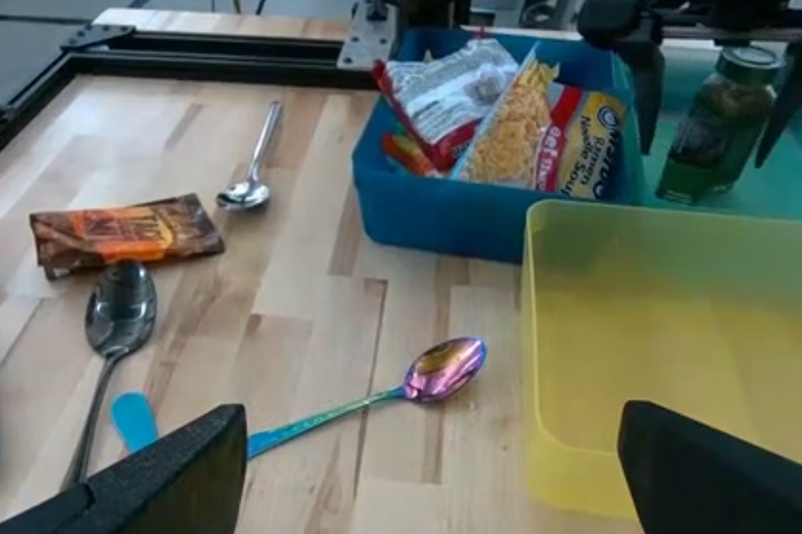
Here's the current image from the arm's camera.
To centre the green jar @ <732, 104>, which direction would be counterproductive to pan, left or right?
Answer: Left.
A curtain drawn across the picture starting from the left side would cover which first, the green jar @ <732, 104> or the spoon @ <446, 364>?
Answer: The spoon.
Sliding a ruler held flat across the picture from its top edge downward, which of the green jar @ <732, 104> or the spoon @ <446, 364> does the ruler reach first?
Answer: The green jar.
If the photo were read like a map with north at the top, which of the green jar @ <732, 104> or the spoon @ <446, 364> would be further north?
Answer: The green jar.
